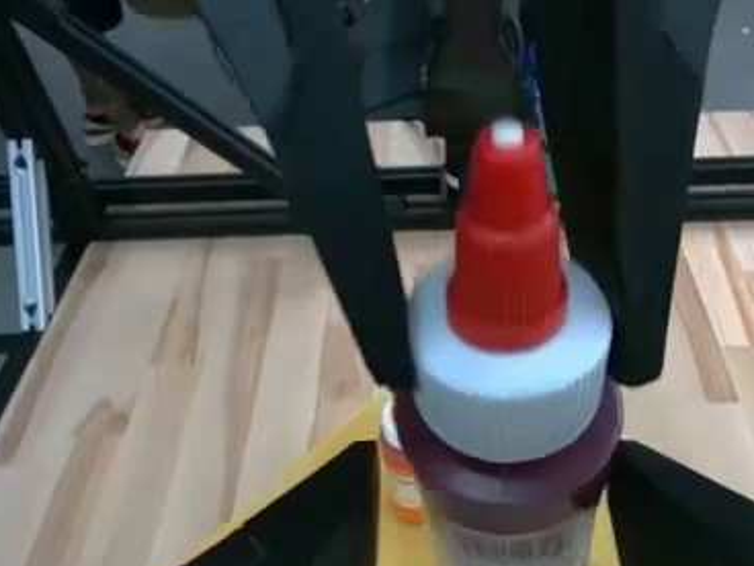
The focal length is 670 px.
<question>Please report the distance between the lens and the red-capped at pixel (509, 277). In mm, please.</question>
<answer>72 mm</answer>
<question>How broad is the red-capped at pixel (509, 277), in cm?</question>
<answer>1.1 cm</answer>
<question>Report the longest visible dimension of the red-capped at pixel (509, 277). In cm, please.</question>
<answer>2.5 cm</answer>
